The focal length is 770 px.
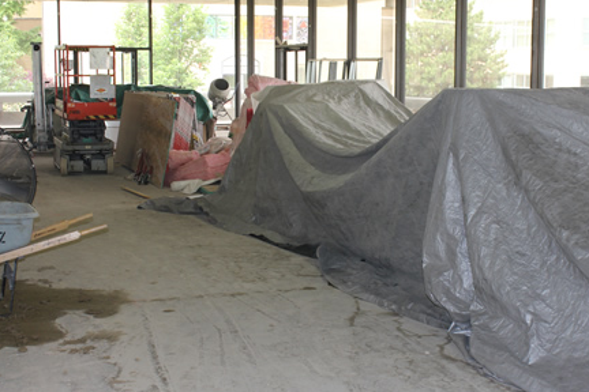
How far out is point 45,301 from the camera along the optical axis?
505 cm

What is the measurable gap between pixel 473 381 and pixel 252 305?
1.72 metres

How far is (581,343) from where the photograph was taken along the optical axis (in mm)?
3485

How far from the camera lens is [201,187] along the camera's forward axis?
31.8 ft

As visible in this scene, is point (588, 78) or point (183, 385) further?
point (588, 78)

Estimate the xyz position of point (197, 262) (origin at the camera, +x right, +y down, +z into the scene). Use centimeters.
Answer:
(-78, 53, 616)

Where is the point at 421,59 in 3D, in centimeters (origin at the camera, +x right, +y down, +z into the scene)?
(181, -194, 1083)

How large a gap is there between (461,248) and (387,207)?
1.22 metres

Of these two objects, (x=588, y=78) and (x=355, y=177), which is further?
(x=588, y=78)

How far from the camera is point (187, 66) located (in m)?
32.6

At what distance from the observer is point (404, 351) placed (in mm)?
4134

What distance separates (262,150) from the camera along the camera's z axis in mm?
7424

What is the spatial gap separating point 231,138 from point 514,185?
7868 millimetres

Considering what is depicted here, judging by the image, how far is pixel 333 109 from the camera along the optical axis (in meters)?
7.06

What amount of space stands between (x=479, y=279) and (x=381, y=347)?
2.18 ft

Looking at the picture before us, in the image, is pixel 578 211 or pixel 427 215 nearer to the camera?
pixel 578 211

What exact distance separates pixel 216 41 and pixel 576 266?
100 feet

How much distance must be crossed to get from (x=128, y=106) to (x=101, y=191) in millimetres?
2846

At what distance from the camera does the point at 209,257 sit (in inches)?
248

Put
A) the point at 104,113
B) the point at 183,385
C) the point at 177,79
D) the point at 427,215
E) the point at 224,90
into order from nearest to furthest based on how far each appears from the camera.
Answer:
the point at 183,385
the point at 427,215
the point at 104,113
the point at 224,90
the point at 177,79

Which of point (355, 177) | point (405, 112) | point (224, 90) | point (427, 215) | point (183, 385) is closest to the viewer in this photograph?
point (183, 385)

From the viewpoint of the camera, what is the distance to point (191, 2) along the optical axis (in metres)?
18.5

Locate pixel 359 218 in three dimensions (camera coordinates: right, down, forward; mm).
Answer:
(480, 166, 5677)
